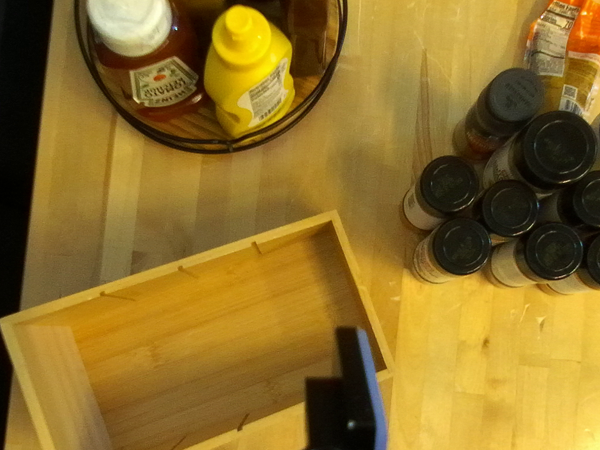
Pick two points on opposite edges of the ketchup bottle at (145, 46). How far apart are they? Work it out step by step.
Physical size ≈ 7.2 cm
Edge pixels: (96, 56), (195, 36)
Size in the image = √((195 - 96)² + (56 - 36)²) = 101 px
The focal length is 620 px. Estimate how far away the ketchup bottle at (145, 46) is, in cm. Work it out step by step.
Distance = focal length × physical size / size in the image = 620 × 7.2 / 101 = 44.2 cm
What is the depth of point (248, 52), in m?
0.423
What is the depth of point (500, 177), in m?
0.492
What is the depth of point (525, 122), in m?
0.469
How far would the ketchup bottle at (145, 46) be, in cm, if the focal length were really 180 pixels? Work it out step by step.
Distance = focal length × physical size / size in the image = 180 × 7.2 / 101 = 12.8 cm
